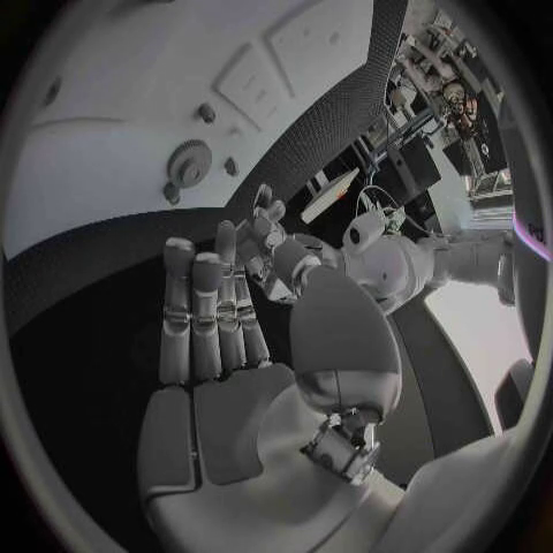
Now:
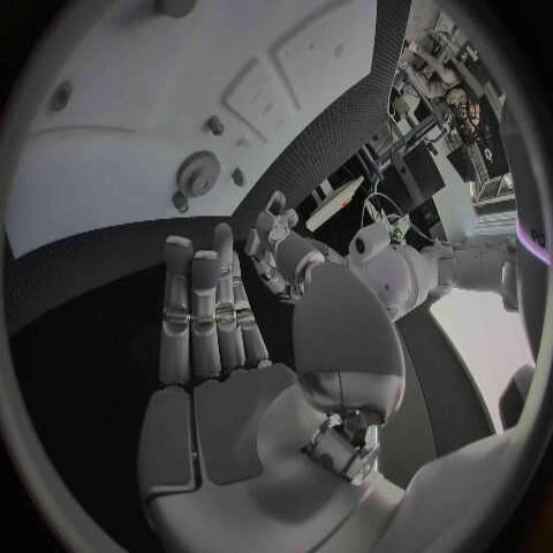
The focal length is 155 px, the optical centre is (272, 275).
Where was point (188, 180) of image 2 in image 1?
[179, 170]
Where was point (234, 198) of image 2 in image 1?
[227, 189]
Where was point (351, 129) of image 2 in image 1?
[347, 119]
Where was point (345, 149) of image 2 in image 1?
[340, 139]
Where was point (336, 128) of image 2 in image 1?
[332, 118]
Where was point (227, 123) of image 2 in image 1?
[219, 111]
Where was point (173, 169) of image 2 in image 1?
[164, 160]
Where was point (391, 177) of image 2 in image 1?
[386, 170]
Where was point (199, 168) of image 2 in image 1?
[191, 158]
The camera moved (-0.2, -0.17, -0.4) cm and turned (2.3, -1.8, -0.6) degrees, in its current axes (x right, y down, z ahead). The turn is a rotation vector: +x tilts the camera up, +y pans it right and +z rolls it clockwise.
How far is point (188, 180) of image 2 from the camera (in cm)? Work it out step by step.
Same point in image 1: (179, 170)
Lens distortion: too large to triangulate
Depth by eye ≈ 16.1 cm
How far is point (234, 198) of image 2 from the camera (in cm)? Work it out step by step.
Same point in image 1: (227, 189)
Lens distortion: too large to triangulate
Depth by eye ≈ 29.8 cm
